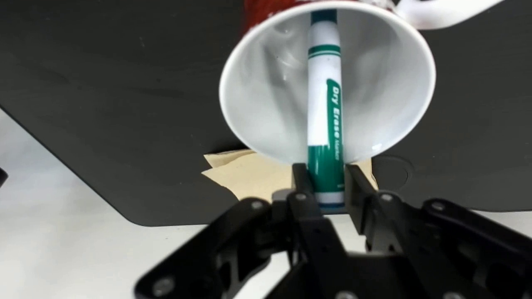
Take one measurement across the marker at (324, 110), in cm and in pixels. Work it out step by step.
True size ~ 1.7 cm
Endpoints: (307, 111), (341, 110)
Size in the image = sqrt((341 - 307)**2 + (111 - 110)**2) = 34 px
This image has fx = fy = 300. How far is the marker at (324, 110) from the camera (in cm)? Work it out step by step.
Distance from the camera = focal length * true size / size in the image = 300 * 1.7 / 34 = 15.0 cm
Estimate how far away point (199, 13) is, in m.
0.200
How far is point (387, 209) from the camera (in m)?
0.117
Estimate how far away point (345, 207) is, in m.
0.152
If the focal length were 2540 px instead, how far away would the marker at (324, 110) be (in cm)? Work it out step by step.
Distance from the camera = focal length * true size / size in the image = 2540 * 1.7 / 34 = 127.0 cm
